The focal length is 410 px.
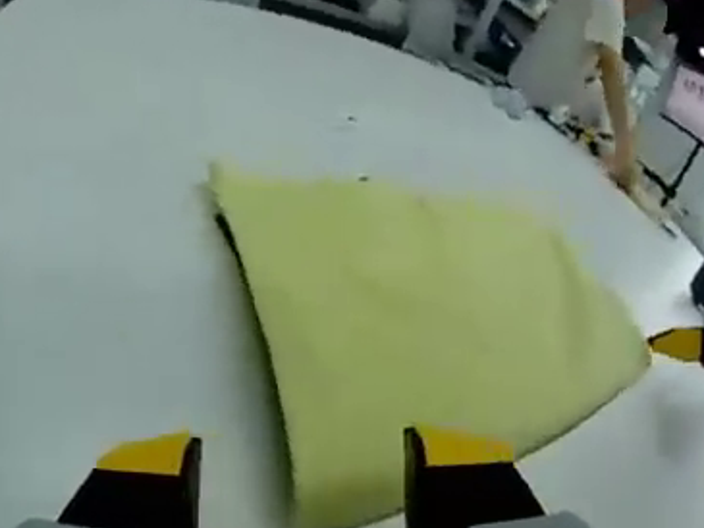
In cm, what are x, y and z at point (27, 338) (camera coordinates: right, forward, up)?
(-13.0, 12.6, -3.2)

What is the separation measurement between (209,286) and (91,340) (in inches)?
2.56

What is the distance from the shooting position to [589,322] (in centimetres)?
32.8

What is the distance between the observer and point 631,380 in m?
0.30

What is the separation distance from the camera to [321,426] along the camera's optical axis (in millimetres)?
157

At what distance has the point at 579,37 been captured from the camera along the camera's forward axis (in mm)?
1185

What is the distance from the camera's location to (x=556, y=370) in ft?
0.85

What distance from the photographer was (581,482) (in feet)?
0.64

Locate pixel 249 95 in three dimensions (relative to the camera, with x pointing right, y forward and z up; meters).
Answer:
(-0.100, 0.383, 0.172)

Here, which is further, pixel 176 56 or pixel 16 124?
pixel 176 56

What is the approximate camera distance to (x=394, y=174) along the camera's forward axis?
37.2 cm

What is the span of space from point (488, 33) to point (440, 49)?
123.2 cm

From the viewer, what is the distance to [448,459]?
0.09m

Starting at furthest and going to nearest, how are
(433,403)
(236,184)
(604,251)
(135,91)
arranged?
(604,251), (135,91), (236,184), (433,403)

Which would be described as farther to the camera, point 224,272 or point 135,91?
point 135,91

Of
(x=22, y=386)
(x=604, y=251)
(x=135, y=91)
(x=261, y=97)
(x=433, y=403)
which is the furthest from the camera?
(x=604, y=251)

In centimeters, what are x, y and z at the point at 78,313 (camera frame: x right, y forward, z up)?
(-11.7, 14.7, -2.2)

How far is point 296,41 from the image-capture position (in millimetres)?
646

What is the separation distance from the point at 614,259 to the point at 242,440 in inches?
22.69

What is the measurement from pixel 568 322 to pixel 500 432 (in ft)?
0.51

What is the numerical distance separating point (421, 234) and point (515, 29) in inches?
138.31

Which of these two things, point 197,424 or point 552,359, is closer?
point 197,424

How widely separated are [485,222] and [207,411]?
0.990ft
